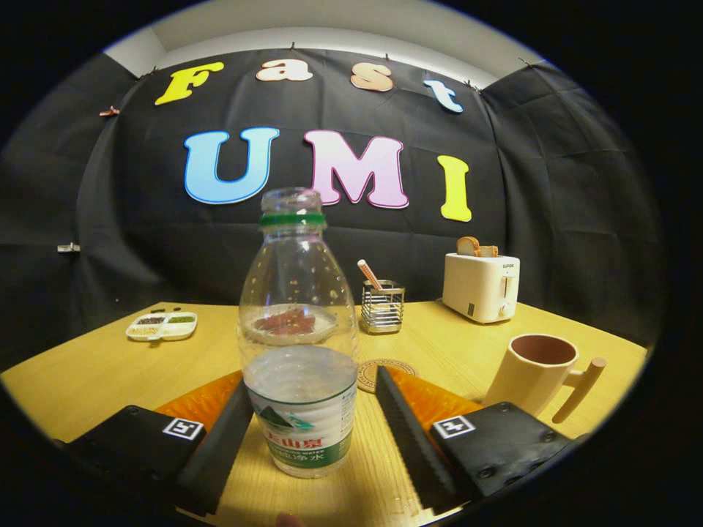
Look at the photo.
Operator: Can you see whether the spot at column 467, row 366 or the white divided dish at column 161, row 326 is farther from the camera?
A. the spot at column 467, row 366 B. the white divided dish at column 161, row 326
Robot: B.
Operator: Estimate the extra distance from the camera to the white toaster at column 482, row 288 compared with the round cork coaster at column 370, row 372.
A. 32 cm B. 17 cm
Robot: B.
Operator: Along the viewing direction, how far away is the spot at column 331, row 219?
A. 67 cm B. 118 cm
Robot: A.
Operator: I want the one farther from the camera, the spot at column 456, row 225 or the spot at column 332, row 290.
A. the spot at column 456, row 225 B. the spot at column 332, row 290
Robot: A.
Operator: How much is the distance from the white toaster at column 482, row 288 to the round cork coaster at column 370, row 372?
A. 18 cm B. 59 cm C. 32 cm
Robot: C.
